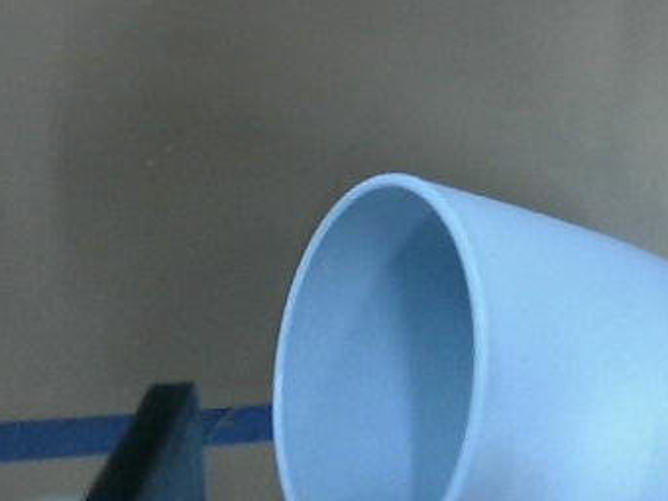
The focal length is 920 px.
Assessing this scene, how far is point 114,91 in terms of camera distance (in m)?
0.195

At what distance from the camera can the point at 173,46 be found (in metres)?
0.196

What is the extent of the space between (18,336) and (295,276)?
0.204 ft

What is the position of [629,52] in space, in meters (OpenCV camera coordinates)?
(0.077, -0.052, 0.232)

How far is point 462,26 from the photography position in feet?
0.705

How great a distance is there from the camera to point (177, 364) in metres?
0.221

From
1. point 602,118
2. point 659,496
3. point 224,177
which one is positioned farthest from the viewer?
point 602,118

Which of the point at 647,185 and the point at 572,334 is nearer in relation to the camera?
the point at 572,334

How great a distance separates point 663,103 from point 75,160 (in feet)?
0.496

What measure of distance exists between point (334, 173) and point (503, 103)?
0.153 ft

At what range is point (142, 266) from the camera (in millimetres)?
210

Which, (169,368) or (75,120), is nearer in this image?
(75,120)

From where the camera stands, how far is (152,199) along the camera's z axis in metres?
0.205

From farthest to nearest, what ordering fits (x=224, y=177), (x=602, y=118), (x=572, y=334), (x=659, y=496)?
(x=602, y=118), (x=224, y=177), (x=659, y=496), (x=572, y=334)

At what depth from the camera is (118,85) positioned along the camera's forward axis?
19.5 cm

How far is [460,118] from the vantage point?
22.3cm

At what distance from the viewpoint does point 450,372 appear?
225 mm

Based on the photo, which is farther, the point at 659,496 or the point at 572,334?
the point at 659,496

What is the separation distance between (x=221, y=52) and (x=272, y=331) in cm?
6.8

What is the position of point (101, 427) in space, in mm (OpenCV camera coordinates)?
(-53, 40, 220)

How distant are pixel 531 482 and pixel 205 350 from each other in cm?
8.9

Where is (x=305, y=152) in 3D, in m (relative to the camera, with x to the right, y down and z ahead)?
(-0.007, -0.023, 0.213)

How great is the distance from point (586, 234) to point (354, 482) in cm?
7.5
